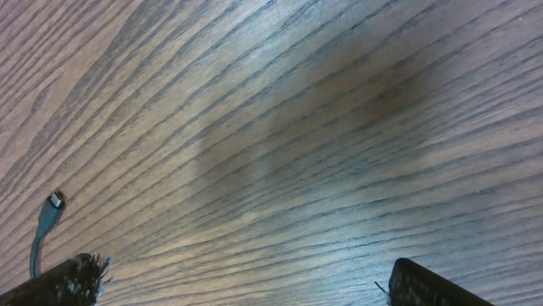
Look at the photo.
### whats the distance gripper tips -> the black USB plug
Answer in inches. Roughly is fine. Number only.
7

